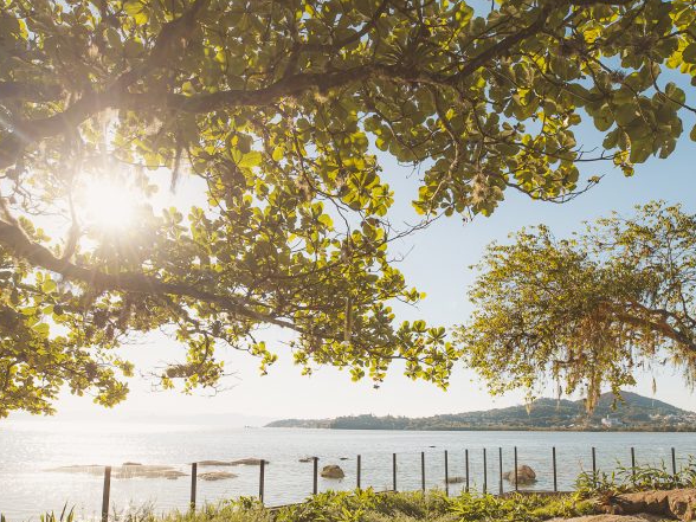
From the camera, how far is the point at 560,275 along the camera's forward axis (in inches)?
619

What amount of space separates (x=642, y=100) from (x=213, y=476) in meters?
52.3

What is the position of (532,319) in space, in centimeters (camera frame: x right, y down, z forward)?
(578, 182, 1609)

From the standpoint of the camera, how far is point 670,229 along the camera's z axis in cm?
1620

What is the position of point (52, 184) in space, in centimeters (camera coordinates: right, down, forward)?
(-354, -92, 665)

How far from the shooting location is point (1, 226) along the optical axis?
4299 millimetres

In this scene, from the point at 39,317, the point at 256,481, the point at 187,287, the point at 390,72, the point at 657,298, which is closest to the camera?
the point at 390,72

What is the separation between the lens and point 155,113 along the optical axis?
3.95m

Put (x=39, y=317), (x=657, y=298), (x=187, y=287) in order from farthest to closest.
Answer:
(x=657, y=298)
(x=39, y=317)
(x=187, y=287)

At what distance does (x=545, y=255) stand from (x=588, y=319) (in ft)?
7.99

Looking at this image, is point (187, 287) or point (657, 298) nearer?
point (187, 287)

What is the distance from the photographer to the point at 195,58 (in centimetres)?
412

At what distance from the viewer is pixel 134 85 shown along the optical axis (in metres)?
3.98

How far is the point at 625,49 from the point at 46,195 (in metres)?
6.63

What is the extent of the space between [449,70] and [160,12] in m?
2.21

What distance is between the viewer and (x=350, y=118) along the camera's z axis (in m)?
4.49

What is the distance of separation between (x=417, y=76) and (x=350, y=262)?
2.82m

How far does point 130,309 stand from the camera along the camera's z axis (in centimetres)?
593

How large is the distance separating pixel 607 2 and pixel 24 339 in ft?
24.7

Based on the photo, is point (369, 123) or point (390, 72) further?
point (369, 123)

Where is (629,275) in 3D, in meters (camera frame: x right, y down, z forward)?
(8.35, 0.42, 15.08)

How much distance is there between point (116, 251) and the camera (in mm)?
6626

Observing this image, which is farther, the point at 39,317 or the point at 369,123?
the point at 39,317
